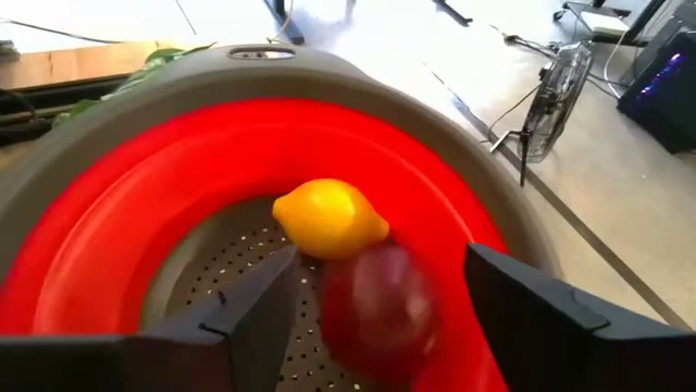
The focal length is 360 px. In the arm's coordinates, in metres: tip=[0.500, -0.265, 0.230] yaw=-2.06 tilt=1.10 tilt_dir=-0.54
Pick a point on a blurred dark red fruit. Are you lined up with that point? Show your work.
Blurred dark red fruit: pixel (381, 299)
Where the gripper would land if it went straight down: (362, 338)
Gap right in the picture ≈ 0.009 m
Gap up in the picture ≈ 0.016 m
Picture right, in the arm's axes = (cos(yaw), sin(yaw)) = (cos(-2.06), sin(-2.06)) = (-0.470, -0.883)
Picture up, in the arm's axes = (-sin(yaw), cos(yaw)) = (0.883, -0.470)
Move = gap right × picture right + gap up × picture up = 0.009 × (-0.470, -0.883) + 0.016 × (0.883, -0.470) = (0.010, -0.015) m
New position = tip + move = (0.500, -0.265) + (0.010, -0.015) = (0.510, -0.280) m
Distance to move = √(0.010² + (-0.015)²) = 0.018 m
Lined up (within 0.02 m)? 0.018 < 0.02, so yes
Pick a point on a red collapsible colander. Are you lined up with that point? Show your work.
Red collapsible colander: pixel (99, 233)
Where the gripper would land if it went straight down: (362, 338)
Gap right in the picture ≈ -0.111 m
Gap up in the picture ≈ 0.025 m
Picture right, in the arm's axes = (cos(yaw), sin(yaw)) = (cos(-2.06), sin(-2.06)) = (-0.470, -0.883)
Picture up, in the arm's axes = (-sin(yaw), cos(yaw)) = (0.883, -0.470)
Move = gap right × picture right + gap up × picture up = -0.111 × (-0.470, -0.883) + 0.025 × (0.883, -0.470) = (0.074, 0.086) m
New position = tip + move = (0.500, -0.265) + (0.074, 0.086) = (0.574, -0.179) m
Distance to move = √(0.074² + 0.086²) = 0.113 m
Lined up (within 0.02 m)? 0.113 ≥ 0.02, so no
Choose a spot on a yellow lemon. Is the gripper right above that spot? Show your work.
Yellow lemon: pixel (327, 219)
Where the gripper would land if it went straight down: (362, 338)
Gap right in the picture ≈ -0.019 m
Gap up in the picture ≈ 0.049 m
Picture right, in the arm's axes = (cos(yaw), sin(yaw)) = (cos(-2.06), sin(-2.06)) = (-0.470, -0.883)
Picture up, in the arm's axes = (-sin(yaw), cos(yaw)) = (0.883, -0.470)
Move = gap right × picture right + gap up × picture up = -0.019 × (-0.470, -0.883) + 0.049 × (0.883, -0.470) = (0.052, -0.006) m
New position = tip + move = (0.500, -0.265) + (0.052, -0.006) = (0.552, -0.271) m
Distance to move = √(0.052² + (-0.006)²) = 0.052 m
Lined up (within 0.02 m)? 0.052 ≥ 0.02, so no
